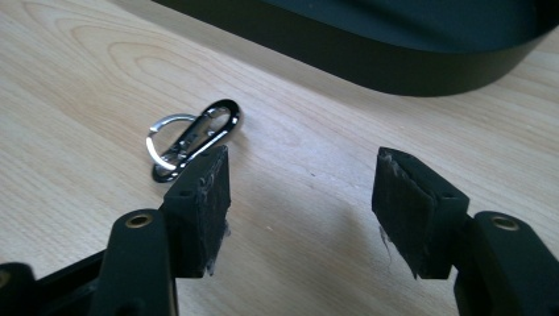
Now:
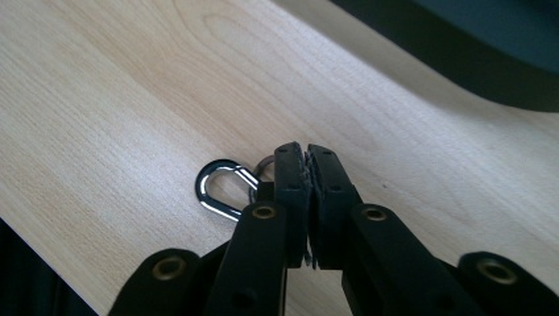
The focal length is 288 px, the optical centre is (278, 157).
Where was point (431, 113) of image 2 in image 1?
[343, 109]
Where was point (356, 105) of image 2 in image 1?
[277, 110]
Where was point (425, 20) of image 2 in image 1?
[314, 29]
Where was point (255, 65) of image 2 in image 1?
[182, 90]
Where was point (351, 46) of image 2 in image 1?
[266, 67]
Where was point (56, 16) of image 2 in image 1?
out of view
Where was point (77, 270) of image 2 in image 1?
out of view
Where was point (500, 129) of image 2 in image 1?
[403, 114]
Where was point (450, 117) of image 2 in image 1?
[359, 110]
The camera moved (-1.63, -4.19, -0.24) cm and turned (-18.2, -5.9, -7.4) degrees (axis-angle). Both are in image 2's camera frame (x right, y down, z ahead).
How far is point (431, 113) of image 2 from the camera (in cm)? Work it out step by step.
Same point in image 1: (343, 109)
Lens distortion: small
With the camera's turn undone = (343, 109) rotated by (18.2, 5.9, 7.4) degrees = (397, 16)
Parallax in y = 16 - 113 = -97 px
Pixels from centre = 16 - 157 = -141 px
Depth = (focal length × move down - pixels from centre × move ahead) / parallax = (288 × (-4.19) - (-141) × (-0.24)) / (-97) = (-1206.72 - 33.84) / (-97) = -1240.56 / (-97) = 12.8 cm
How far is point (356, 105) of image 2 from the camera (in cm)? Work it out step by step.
Same point in image 1: (277, 110)
Lens distortion: small
With the camera's turn undone = (277, 110) rotated by (18.2, 5.9, 7.4) degrees = (322, 9)
Parallax in y = 9 - 105 = -96 px
Pixels from centre = 9 - 157 = -148 px
Depth = (focal length × move down - pixels from centre × move ahead) / parallax = (288 × (-4.19) - (-148) × (-0.24)) / (-96) = (-1206.72 - 35.52) / (-96) = -1242.24 / (-96) = 12.9 cm
